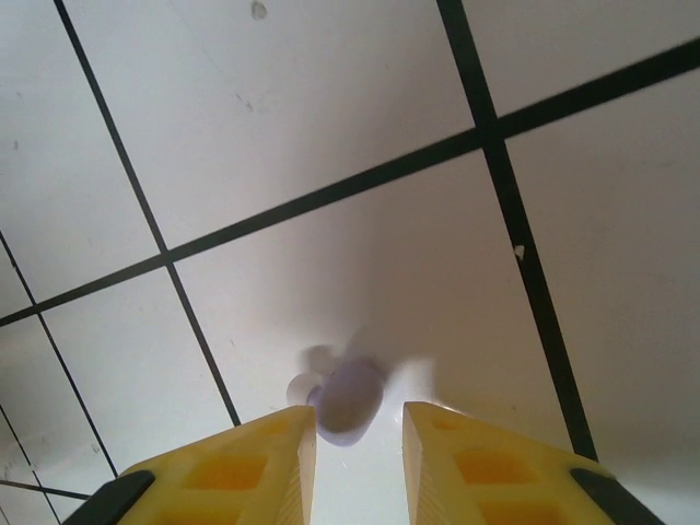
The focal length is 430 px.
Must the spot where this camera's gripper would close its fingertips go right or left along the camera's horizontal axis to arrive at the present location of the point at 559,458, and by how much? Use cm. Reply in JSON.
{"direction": "right", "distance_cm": 3.0}

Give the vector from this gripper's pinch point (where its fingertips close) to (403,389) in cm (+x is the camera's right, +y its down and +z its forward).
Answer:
(1.1, -0.5, 0.9)

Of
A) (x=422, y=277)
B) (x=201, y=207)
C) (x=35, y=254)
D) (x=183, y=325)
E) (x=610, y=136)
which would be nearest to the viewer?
(x=610, y=136)

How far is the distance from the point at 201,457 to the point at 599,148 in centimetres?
8.0

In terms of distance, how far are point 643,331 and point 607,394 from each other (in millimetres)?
14

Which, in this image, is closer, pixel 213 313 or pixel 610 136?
pixel 610 136

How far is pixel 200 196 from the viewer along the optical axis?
0.116 meters

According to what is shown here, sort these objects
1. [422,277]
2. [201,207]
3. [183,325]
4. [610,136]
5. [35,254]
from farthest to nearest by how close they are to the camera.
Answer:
[35,254] > [183,325] > [201,207] > [422,277] > [610,136]

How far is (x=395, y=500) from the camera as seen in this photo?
0.375ft

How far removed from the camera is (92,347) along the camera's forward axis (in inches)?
6.75

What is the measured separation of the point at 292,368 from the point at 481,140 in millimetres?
76

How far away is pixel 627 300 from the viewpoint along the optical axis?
7.3 centimetres

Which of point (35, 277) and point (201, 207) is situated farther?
point (35, 277)

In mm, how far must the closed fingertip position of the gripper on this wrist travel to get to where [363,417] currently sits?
7

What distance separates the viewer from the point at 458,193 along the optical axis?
0.268 feet

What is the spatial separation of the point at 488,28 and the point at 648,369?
2.54 inches

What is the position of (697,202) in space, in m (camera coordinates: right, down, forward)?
(0.052, -0.010, 0.065)

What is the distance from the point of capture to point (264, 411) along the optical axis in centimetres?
13.0

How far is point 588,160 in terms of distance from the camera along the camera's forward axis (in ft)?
0.229

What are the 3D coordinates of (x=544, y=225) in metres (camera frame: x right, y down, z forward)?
(0.034, -0.007, 0.076)

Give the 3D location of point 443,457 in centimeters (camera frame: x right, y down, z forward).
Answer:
(1.5, 3.0, 6.7)

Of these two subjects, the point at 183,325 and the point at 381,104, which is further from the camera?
the point at 183,325

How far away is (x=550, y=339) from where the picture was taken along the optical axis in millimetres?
81

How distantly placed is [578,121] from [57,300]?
0.191 metres

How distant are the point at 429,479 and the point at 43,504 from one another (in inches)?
11.93

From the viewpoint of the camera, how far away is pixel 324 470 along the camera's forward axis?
12.5cm

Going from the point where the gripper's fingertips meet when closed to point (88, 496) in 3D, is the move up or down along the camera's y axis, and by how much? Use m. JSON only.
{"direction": "down", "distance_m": 0.085}
